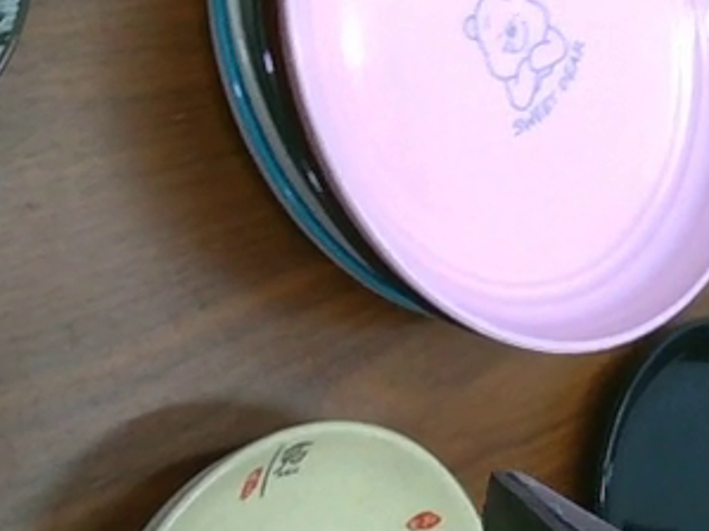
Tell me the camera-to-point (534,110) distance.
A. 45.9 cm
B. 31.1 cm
B. 31.1 cm
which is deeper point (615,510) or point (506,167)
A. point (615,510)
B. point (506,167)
A. point (615,510)
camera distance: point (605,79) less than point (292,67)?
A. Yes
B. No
B. No
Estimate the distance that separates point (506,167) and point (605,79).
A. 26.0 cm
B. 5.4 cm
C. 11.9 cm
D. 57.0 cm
B. 5.4 cm
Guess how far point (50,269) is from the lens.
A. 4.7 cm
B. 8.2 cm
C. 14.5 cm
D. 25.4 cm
D. 25.4 cm
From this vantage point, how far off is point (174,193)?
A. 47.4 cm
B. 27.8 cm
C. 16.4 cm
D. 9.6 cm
B. 27.8 cm
